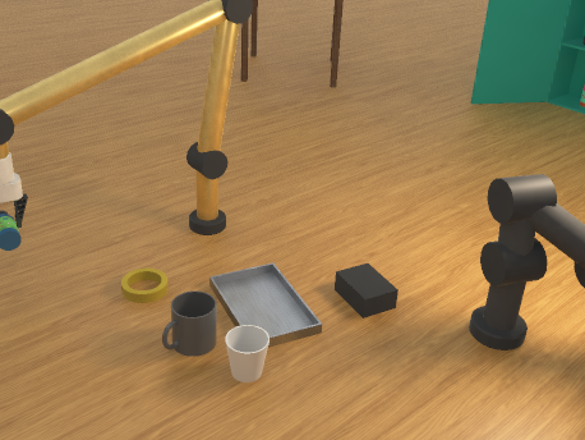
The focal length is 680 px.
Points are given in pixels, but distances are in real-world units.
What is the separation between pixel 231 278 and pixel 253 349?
28.1cm

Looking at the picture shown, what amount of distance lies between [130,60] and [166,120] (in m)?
1.015

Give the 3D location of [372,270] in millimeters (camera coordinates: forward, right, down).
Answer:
(1576, 183, 116)

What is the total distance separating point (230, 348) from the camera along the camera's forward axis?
1.271 metres

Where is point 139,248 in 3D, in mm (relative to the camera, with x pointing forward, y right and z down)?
(1702, -379, 71)

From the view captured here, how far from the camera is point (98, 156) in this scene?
7.086 ft

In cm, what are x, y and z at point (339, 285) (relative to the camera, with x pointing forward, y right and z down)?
(156.6, 10.6, 15.0)

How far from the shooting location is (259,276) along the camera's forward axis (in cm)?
161.5

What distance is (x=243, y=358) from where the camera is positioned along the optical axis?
1.270 metres

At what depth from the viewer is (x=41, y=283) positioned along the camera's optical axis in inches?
61.25

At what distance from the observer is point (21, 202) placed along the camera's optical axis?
1450 mm

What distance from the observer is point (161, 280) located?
5.114ft

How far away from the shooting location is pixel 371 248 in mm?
1756

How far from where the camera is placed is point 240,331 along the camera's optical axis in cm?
133.1

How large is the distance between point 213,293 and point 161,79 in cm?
154.7

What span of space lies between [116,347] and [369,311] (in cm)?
53.7
